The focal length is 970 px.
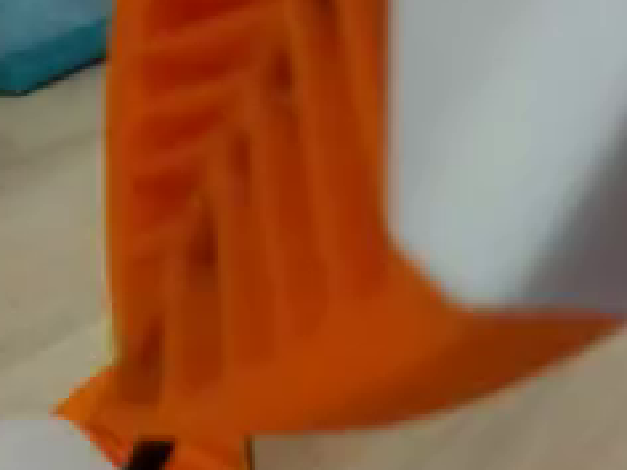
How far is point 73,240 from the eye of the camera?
1.604 ft

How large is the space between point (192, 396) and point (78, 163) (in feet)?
1.498

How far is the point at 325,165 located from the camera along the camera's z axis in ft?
0.334

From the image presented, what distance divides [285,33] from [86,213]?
16.33 inches

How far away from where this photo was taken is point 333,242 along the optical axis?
9.9 cm

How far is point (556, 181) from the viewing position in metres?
0.074

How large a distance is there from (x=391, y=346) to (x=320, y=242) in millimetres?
16

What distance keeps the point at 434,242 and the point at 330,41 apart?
0.108ft

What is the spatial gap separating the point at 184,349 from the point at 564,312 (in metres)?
0.053

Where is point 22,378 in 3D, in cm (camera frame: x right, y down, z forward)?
(-12.3, 6.1, 39.9)

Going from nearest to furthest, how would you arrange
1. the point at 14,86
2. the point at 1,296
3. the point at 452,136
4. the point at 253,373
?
the point at 452,136
the point at 253,373
the point at 1,296
the point at 14,86

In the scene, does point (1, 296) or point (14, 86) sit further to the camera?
point (14, 86)

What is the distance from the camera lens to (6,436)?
13.9cm

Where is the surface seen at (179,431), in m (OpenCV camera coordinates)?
(-0.017, 0.025, 0.119)

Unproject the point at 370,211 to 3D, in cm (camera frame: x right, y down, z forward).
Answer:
(0.6, -0.2, 9.6)

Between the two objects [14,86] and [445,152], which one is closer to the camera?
[445,152]

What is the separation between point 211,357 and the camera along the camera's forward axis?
4.62 inches

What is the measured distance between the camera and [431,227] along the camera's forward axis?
0.268ft

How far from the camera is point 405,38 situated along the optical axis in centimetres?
8.6

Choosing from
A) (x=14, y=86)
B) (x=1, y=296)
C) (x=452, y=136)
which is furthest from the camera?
(x=14, y=86)

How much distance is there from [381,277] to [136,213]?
0.054m

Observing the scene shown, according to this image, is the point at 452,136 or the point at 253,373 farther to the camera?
the point at 253,373

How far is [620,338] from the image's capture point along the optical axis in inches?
19.17
